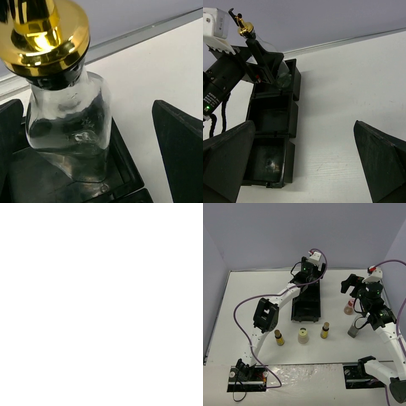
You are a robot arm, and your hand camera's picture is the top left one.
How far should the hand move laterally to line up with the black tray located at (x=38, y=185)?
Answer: 6.7 cm left, roughly.
